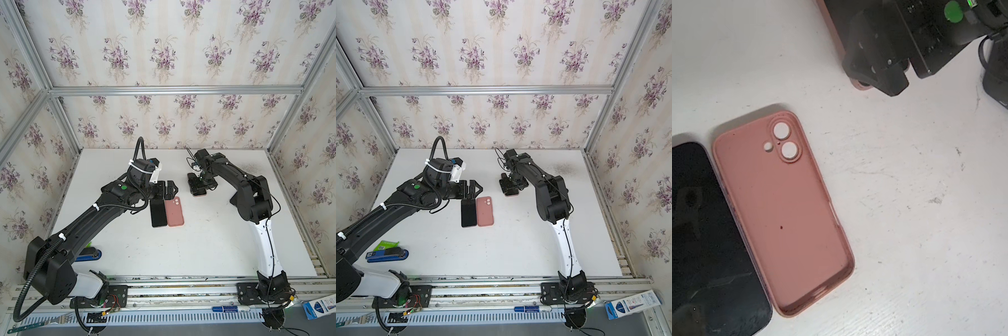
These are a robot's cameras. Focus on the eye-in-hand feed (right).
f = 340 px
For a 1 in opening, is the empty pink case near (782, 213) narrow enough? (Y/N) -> N
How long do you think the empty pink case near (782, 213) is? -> I'd say 6.1 in.
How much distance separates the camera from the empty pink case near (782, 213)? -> That's 11.4 in.
